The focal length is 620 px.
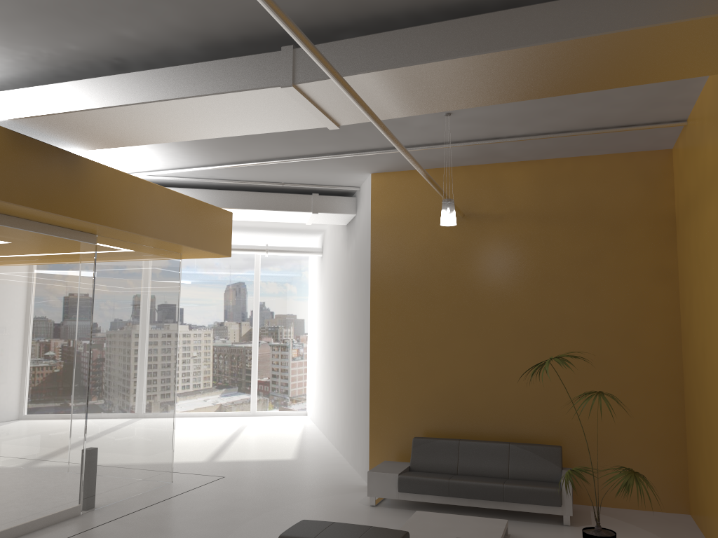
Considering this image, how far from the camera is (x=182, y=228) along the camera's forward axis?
8.39 m

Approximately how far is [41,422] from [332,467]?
4.67 metres

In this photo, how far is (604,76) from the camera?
4758 mm

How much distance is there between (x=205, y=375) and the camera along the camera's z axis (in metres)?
16.2

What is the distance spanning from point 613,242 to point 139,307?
6.27 metres

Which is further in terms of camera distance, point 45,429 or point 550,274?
point 550,274

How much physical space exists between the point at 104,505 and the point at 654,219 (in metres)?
7.70

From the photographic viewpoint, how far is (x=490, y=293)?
27.8ft

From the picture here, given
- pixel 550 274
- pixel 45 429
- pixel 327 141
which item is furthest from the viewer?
pixel 550 274

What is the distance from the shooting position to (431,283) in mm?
8758

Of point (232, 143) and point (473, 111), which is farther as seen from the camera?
point (232, 143)

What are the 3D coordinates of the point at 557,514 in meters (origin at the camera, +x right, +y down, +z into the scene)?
(2.21, 2.75, 6.95)

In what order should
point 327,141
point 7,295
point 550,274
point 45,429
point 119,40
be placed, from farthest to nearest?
point 550,274, point 327,141, point 45,429, point 7,295, point 119,40

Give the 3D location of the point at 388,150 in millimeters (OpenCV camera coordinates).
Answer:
(383, -1528, 7994)

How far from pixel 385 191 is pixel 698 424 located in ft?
16.3

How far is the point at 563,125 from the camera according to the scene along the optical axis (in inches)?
279

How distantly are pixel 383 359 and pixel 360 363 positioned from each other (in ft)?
2.82

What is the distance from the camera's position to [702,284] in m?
6.34

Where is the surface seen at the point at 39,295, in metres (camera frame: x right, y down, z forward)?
(-3.46, 0.28, 6.74)

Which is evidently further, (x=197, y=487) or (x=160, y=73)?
(x=197, y=487)

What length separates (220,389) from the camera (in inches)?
641

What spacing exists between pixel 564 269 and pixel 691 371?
6.36 ft

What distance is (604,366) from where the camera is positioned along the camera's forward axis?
25.9 feet
